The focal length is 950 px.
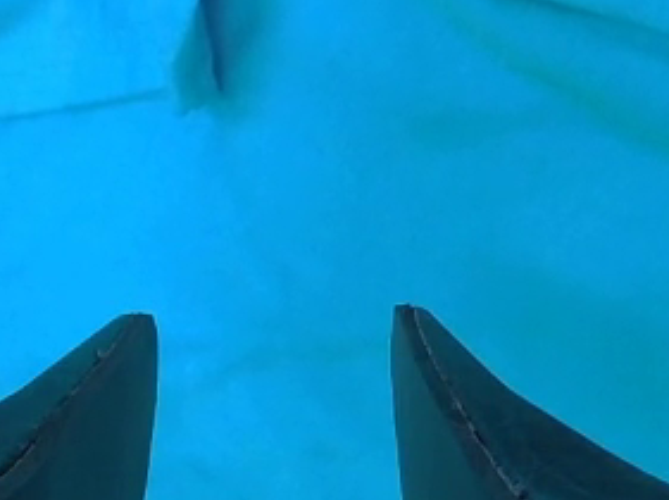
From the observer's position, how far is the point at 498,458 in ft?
0.29

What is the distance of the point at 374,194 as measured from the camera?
0.25 metres

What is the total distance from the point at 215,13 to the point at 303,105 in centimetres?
3.6

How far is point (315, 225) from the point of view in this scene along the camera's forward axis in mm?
258

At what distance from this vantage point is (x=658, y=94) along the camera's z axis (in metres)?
0.21

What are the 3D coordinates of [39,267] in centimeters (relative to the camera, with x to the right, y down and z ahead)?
(-9.4, 0.6, 29.8)

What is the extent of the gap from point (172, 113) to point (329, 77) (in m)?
0.05

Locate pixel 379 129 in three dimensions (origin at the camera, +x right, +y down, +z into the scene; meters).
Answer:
(0.012, -0.031, 0.245)

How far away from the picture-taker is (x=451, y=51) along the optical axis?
0.765 ft

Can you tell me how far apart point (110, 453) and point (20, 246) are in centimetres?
19.9

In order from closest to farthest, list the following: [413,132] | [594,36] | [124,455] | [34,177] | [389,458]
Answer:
[124,455] < [594,36] < [413,132] < [389,458] < [34,177]

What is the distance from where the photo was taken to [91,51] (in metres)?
0.27

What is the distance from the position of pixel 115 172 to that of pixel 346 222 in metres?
0.07

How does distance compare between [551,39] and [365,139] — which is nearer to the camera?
[551,39]

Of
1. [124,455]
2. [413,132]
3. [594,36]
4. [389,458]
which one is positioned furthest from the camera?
[389,458]

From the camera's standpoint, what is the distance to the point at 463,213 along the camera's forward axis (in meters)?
0.24

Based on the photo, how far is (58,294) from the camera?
29.7 centimetres

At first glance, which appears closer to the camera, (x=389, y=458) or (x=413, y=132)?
(x=413, y=132)

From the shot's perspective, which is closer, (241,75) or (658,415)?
(658,415)

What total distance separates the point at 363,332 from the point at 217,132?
69 mm

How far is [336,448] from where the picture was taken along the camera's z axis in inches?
10.62

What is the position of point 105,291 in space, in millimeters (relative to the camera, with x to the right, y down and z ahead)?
(-71, 13, 289)
